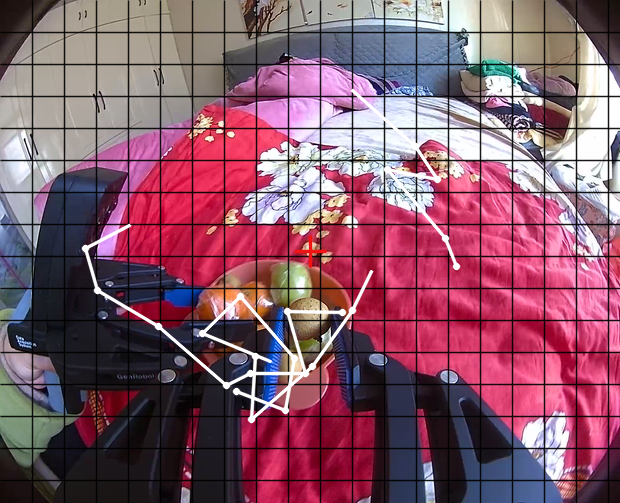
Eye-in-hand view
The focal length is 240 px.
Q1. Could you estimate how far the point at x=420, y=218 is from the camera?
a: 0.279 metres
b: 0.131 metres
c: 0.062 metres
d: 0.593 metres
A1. a

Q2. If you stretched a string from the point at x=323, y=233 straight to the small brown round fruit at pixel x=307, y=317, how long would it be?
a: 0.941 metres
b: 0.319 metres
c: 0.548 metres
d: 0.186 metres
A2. d

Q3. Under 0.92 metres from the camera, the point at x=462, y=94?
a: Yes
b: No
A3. b

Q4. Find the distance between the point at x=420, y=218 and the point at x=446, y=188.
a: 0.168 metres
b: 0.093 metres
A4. b

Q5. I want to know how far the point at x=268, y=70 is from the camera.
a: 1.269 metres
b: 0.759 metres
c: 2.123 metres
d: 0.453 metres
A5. b

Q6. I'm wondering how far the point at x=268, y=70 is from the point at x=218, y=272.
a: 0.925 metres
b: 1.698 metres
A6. a

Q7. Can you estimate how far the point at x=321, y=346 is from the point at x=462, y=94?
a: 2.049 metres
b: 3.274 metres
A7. a

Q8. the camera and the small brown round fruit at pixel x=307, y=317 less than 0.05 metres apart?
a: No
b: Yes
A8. a

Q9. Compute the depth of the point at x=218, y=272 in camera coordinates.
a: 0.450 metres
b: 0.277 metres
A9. b

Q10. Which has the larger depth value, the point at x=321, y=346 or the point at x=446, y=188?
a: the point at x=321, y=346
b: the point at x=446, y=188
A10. b

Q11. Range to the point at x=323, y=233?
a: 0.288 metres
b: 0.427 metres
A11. a

